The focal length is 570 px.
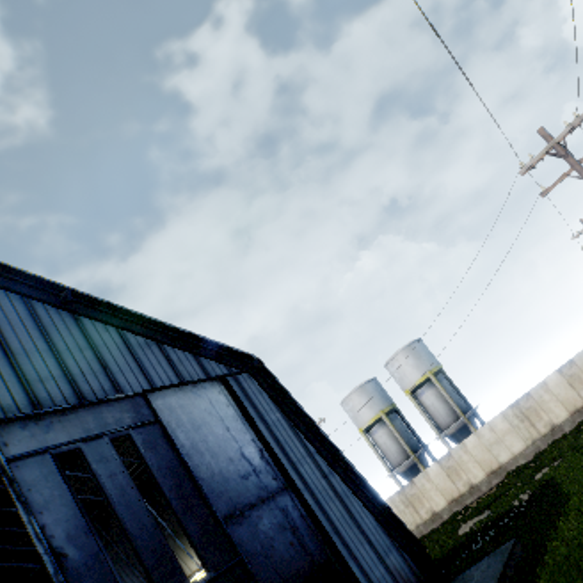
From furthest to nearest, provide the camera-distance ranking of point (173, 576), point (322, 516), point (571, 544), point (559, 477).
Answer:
point (559, 477), point (322, 516), point (571, 544), point (173, 576)

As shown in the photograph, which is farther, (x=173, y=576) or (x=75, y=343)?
(x=75, y=343)

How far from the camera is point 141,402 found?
16996mm

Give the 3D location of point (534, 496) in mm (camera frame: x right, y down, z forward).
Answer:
(11712, 9916, 26110)

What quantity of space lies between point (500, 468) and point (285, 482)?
82.2 feet

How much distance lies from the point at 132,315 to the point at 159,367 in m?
1.96

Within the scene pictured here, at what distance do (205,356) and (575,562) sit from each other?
13.3 m

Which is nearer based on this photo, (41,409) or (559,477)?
(41,409)

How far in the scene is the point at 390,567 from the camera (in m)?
19.5

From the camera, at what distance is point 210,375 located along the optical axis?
20.3 metres

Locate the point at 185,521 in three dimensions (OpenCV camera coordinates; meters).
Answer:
(-2.62, 5.94, 15.08)

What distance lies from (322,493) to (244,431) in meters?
3.59

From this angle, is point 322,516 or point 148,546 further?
point 322,516

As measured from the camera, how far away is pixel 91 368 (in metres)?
16.9

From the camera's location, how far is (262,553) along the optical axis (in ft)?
53.1

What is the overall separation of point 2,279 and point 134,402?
5.00 metres

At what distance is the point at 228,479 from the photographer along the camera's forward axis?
17372mm

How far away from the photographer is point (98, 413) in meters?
15.7

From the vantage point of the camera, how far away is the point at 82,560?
12.7 meters

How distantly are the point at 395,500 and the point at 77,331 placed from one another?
105 ft

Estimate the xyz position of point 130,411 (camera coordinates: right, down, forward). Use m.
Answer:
(-4.36, 3.36, 16.49)

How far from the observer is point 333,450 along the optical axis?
71.5 ft

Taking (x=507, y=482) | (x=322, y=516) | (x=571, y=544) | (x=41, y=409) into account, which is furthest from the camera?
(x=507, y=482)
